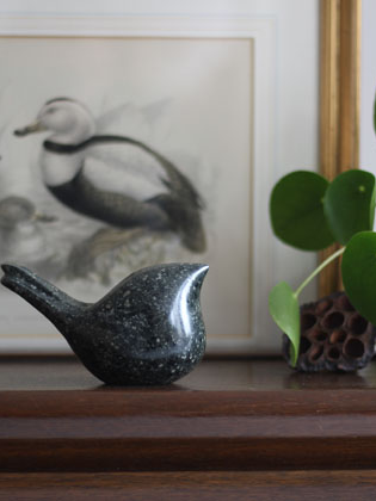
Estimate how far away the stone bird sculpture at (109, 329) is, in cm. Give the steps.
Endpoints: (0, 280), (204, 279)
Actual span ≈ 16.8 cm
Span in pixels = √((204 - 0)² + (280 - 279)²) = 204 px
Focal length ≈ 660 px
Depth = focal length × actual span / span in pixels = 660 × 16.8 / 204 = 54.4 cm
